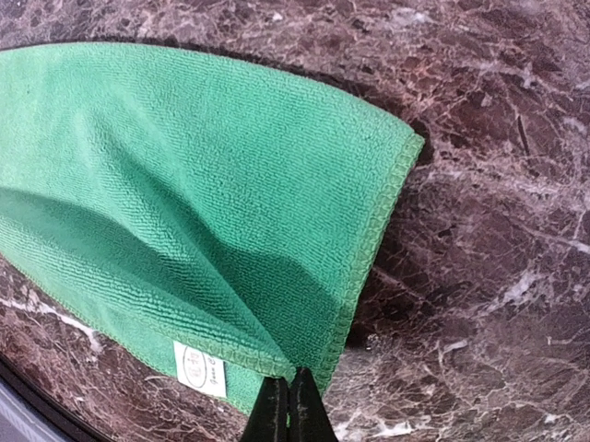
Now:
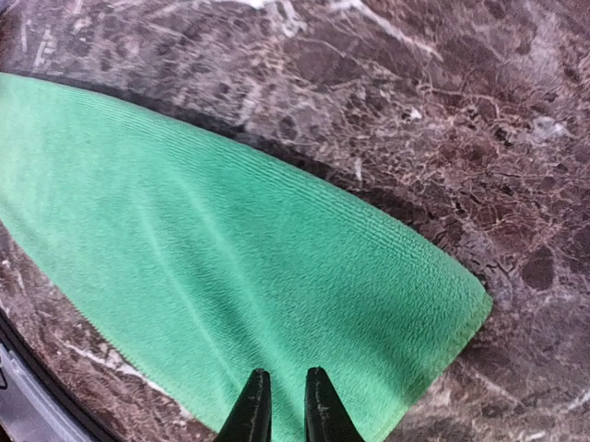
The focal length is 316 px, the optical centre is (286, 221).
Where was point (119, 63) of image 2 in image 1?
[46, 17]
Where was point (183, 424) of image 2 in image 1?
[95, 360]
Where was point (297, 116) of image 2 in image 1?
[179, 33]
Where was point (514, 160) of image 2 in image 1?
[373, 44]
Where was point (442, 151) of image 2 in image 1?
[300, 42]
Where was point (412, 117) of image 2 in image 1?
[274, 19]
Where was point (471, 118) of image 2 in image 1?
[328, 14]
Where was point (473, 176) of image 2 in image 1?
[331, 60]
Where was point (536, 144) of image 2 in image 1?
[395, 29]
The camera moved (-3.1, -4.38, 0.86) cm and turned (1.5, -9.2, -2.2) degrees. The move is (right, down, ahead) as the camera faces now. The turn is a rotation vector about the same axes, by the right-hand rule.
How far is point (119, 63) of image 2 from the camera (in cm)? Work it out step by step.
Same point in image 1: (46, 17)
Lens distortion: too large to triangulate
Estimated depth ≈ 16.3 cm
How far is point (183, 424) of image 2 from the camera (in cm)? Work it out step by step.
Same point in image 1: (95, 360)
Lens distortion: too large to triangulate
Estimated depth ≈ 17.1 cm
